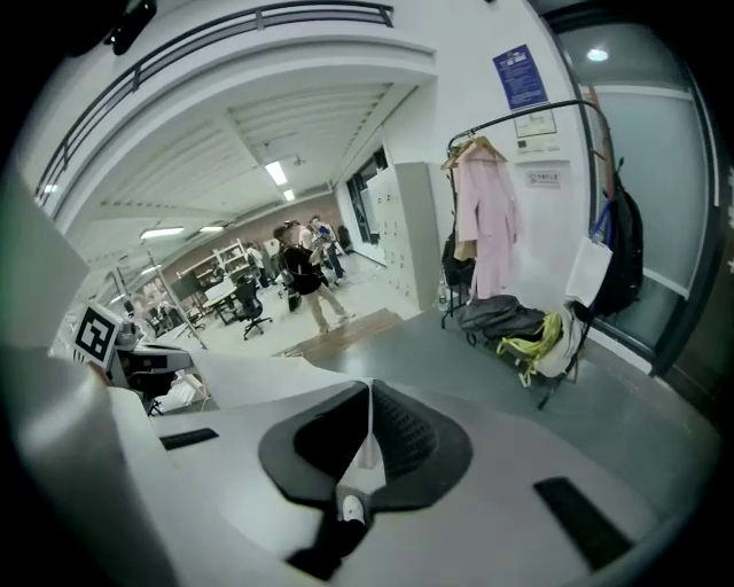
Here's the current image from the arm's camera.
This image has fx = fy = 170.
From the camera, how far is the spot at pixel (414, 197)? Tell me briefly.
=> Approximately 5.8 feet.
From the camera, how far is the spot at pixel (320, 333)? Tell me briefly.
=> Approximately 7.9 feet.
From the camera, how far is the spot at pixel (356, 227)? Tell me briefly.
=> Approximately 18.0 feet.
